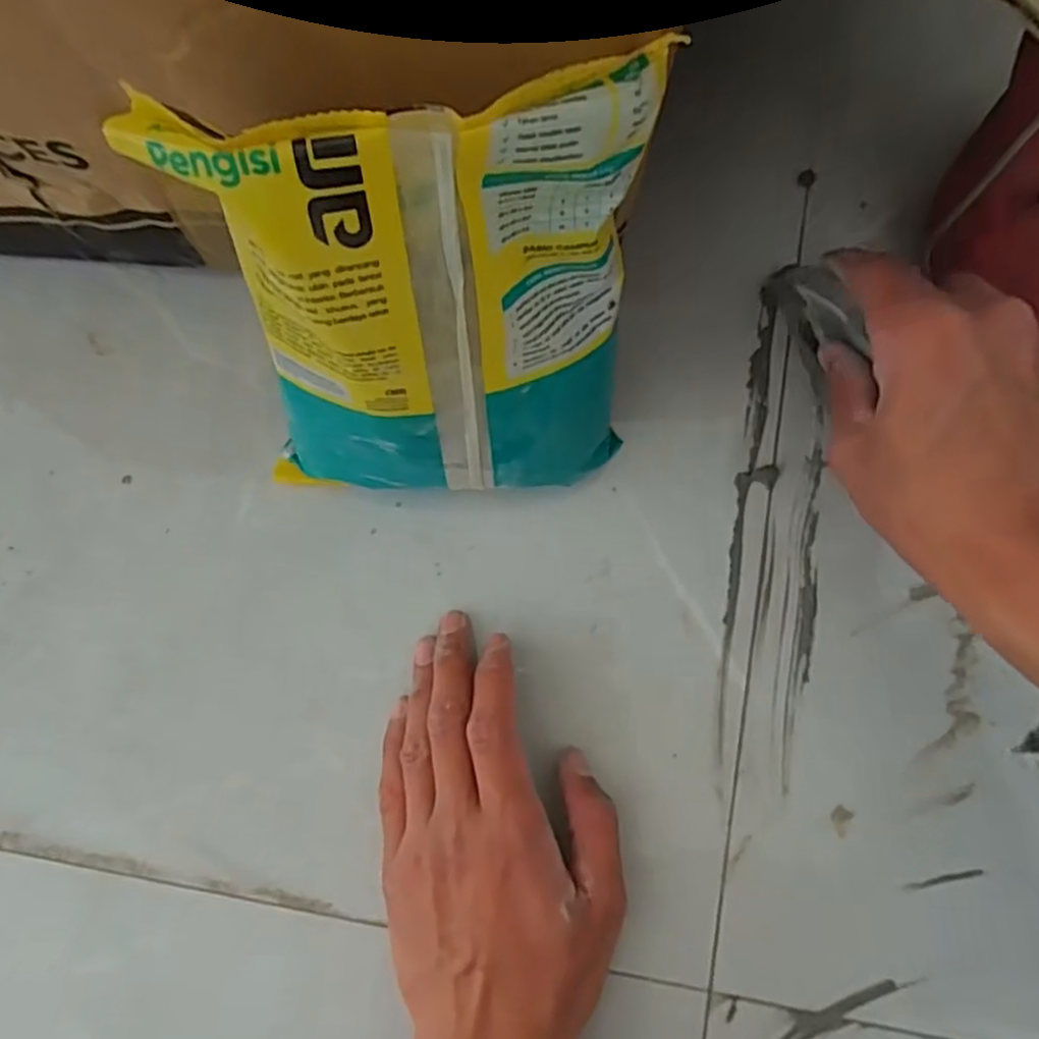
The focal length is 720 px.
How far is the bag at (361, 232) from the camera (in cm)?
26.9
